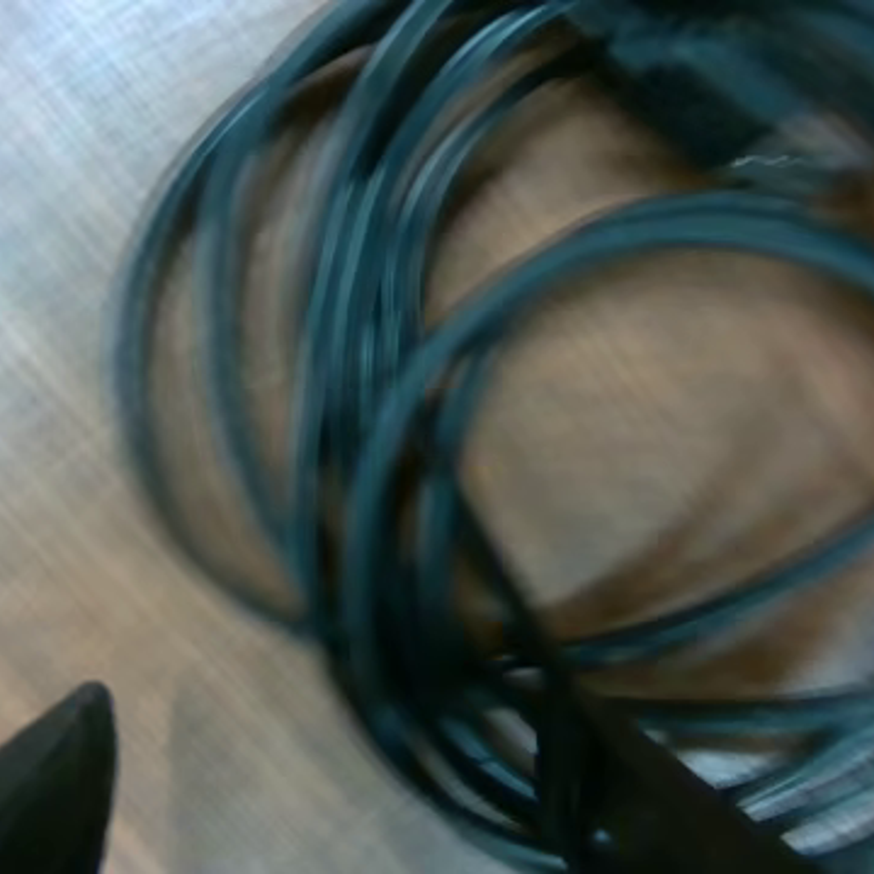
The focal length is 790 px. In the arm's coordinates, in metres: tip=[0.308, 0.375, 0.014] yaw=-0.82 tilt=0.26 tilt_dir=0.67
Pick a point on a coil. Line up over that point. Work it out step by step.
Coil: at (591, 365)
Spot straight below the gripper: (336, 658)
Gap right in the image ≈ 0.035 m
Gap up in the image ≈ 0.041 m
Image right, in the arm's axes = (cos(yaw), sin(yaw)) = (cos(-0.82), sin(-0.82)) = (0.682, -0.731)
Image up, in the arm's axes = (-sin(yaw), cos(yaw)) = (0.731, 0.682)
Move = gap right × image right + gap up × image up = 0.035 × (0.682, -0.731) + 0.041 × (0.731, 0.682) = (0.054, 0.002) m
Target = tip + move = (0.308, 0.375) + (0.054, 0.002) = (0.362, 0.377) m
Distance to move = √(0.054² + 0.002²) = 0.054 m
Lined up already (within 0.02 m)? 0.054 ≥ 0.02, so no
